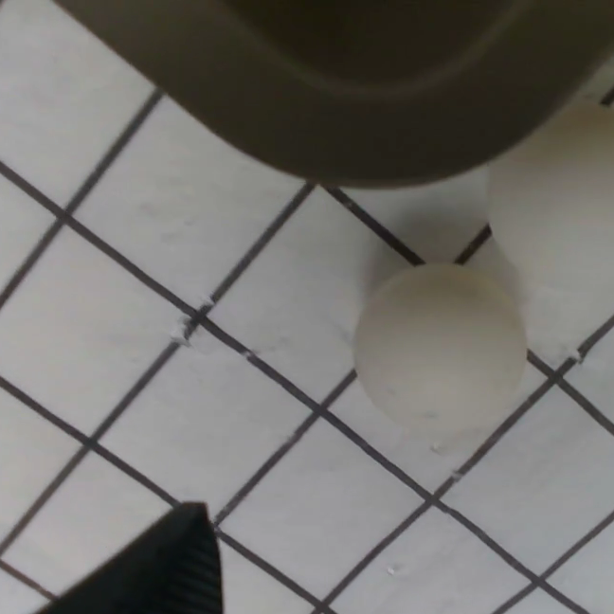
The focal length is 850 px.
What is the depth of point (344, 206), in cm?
20.7
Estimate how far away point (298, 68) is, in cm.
11.6
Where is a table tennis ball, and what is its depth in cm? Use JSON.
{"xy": [441, 339], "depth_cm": 19.3}
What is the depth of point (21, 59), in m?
0.20
